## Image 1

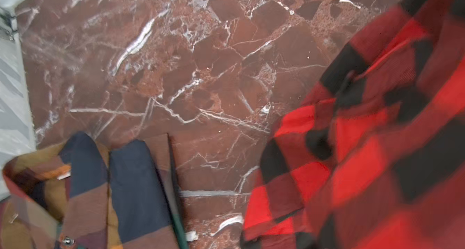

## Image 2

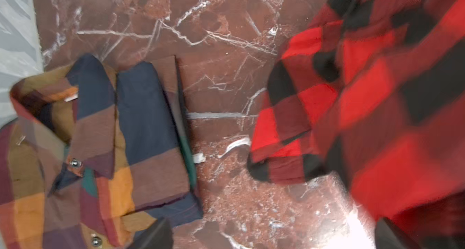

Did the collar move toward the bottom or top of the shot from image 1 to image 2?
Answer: top
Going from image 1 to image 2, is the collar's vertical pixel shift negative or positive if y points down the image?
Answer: negative
